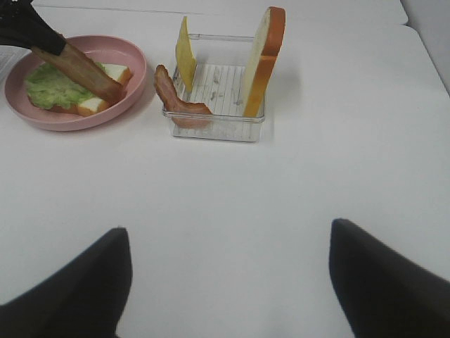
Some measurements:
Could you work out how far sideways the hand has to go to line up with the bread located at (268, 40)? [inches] Lining my fingers up with the bread located at (268, 40) takes a sideways move of 2.3 in to the right.
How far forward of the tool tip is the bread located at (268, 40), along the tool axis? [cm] To be level with the bread located at (268, 40), the gripper must still advance 33.2 cm.
